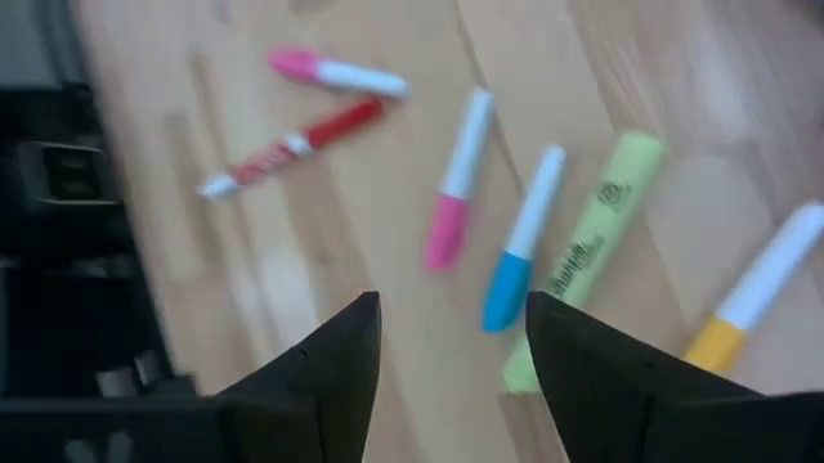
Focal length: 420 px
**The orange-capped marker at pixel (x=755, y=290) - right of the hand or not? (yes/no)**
yes

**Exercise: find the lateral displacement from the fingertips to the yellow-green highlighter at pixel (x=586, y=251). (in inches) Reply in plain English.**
With respect to the gripper tips, the lateral displacement of the yellow-green highlighter at pixel (x=586, y=251) is 2.4 in to the right.

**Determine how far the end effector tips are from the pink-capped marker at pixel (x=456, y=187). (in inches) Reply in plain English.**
The Euclidean distance from the gripper fingertips to the pink-capped marker at pixel (x=456, y=187) is 3.6 in.

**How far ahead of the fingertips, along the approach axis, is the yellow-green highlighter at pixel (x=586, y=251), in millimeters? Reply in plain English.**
The yellow-green highlighter at pixel (x=586, y=251) lies ahead of the gripper tips, along the gripper axis, by 62 mm.

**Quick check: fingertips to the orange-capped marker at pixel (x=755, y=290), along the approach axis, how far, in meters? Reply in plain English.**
For the fingertips to be even with the orange-capped marker at pixel (x=755, y=290), the arm must advance 0.038 m.

